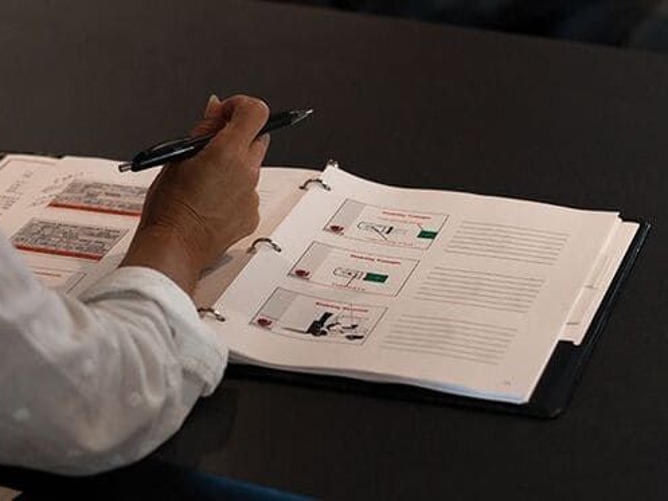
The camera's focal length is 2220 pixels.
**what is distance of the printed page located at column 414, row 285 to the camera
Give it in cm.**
154.8cm

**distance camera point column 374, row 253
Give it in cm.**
159.3cm

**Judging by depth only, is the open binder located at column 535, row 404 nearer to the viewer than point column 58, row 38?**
yes

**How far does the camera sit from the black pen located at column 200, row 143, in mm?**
1606mm

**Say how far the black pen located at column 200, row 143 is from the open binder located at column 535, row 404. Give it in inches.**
13.2in

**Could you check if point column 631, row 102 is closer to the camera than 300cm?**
yes

